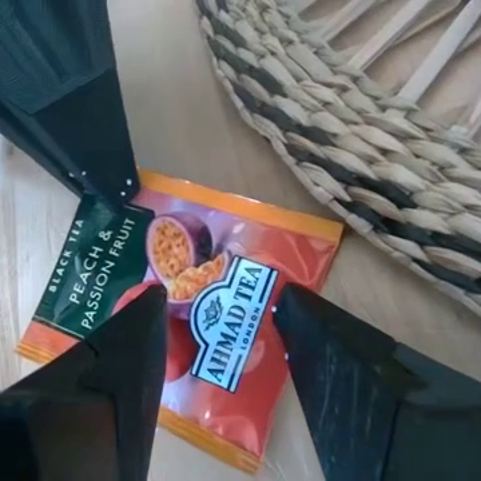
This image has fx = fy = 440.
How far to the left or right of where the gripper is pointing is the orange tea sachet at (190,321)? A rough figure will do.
1 centimetre to the left, more or less.
